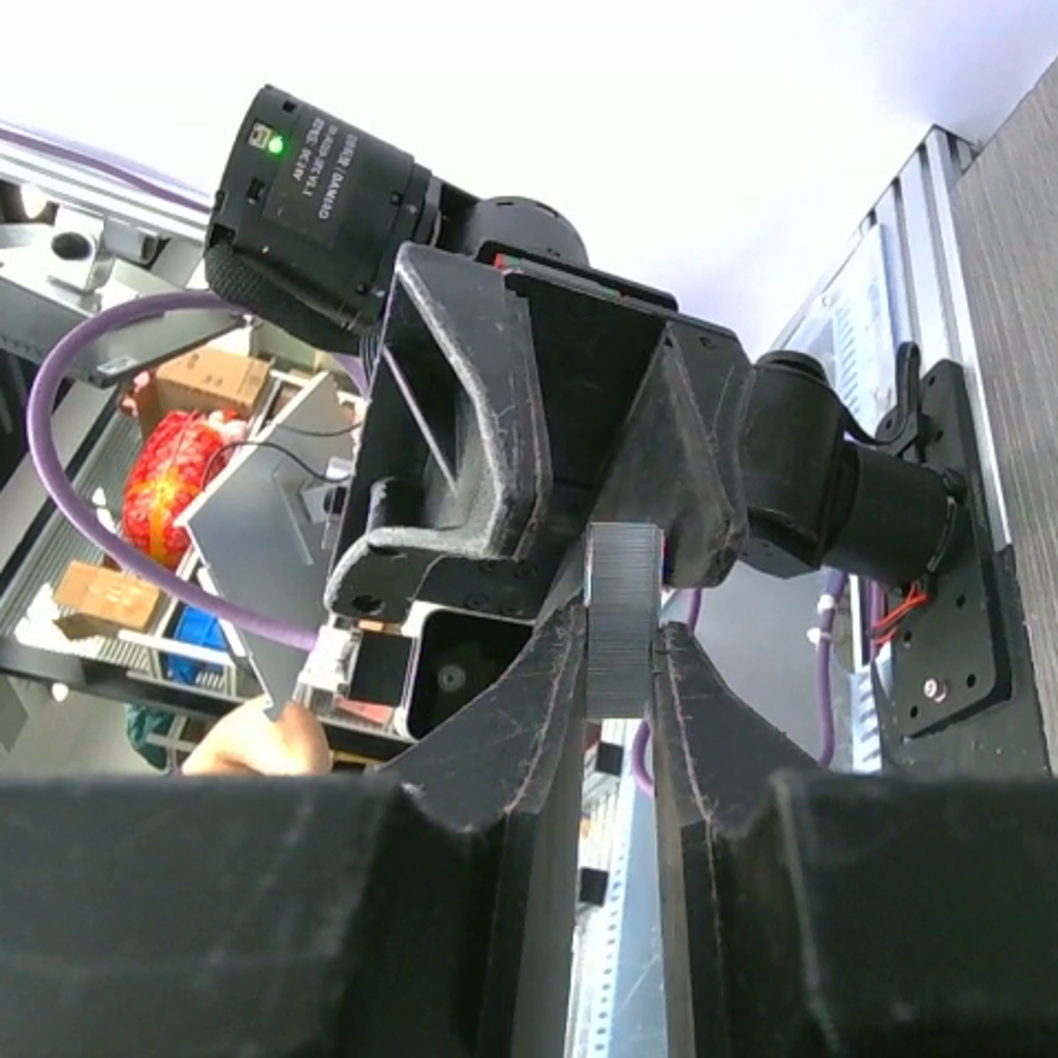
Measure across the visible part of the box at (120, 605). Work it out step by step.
True size ≈ 36.9 cm
Opposite edges: (61, 582), (153, 618)
Size in the image = √((153 − 61)² + (618 − 582)²) = 99 px
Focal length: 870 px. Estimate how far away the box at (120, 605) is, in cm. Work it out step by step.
Distance = focal length × true size ÷ size in the image = 870 × 36.9 ÷ 99 = 324.3 cm
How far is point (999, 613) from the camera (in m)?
0.376
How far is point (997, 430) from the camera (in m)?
0.423
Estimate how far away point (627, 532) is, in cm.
14.9
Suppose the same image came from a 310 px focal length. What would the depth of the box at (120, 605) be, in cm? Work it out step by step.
Distance = focal length × true size ÷ size in the image = 310 × 36.9 ÷ 99 = 115.5 cm
